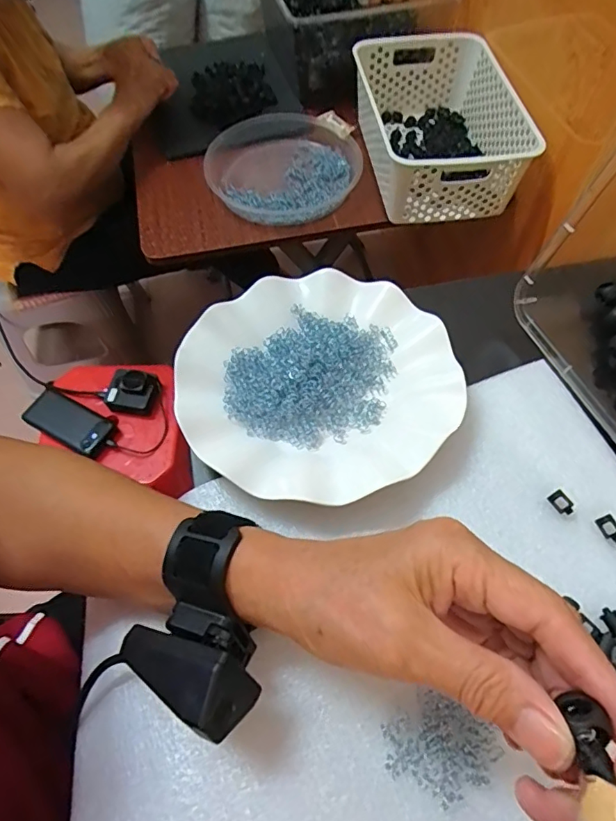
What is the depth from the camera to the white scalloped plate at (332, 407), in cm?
33.5
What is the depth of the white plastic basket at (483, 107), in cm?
76.2
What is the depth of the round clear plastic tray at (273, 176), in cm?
76.9
